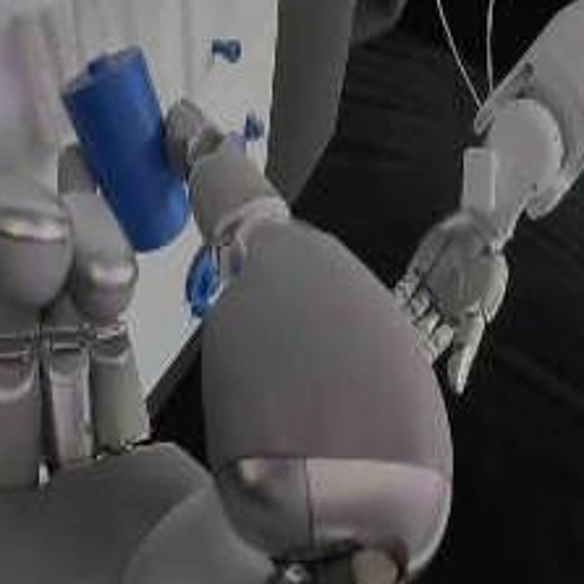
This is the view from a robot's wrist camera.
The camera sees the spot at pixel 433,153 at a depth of 1.69 m.
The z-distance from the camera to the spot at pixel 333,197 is 1.35 m.
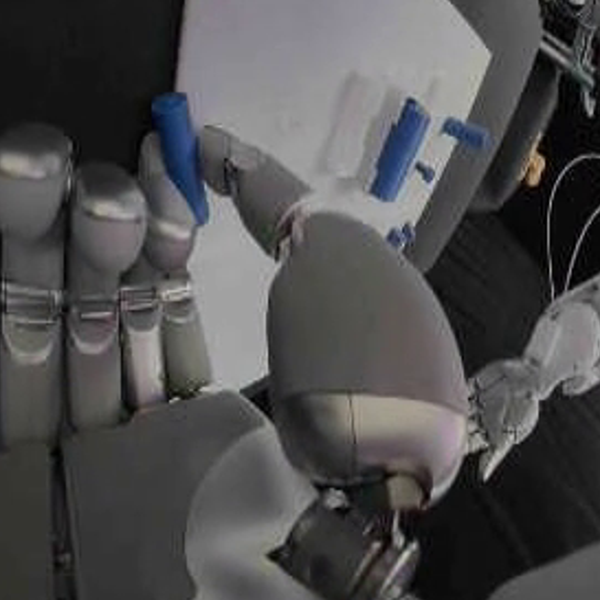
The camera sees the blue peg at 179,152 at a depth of 0.10 m.
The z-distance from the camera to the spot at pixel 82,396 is 0.07 m.
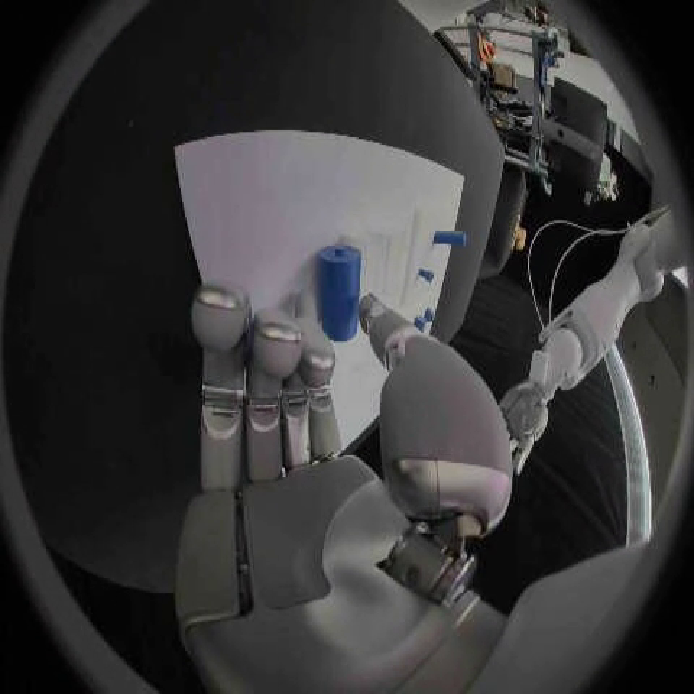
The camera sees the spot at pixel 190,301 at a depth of 0.10 m.
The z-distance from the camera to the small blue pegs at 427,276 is 0.24 m.
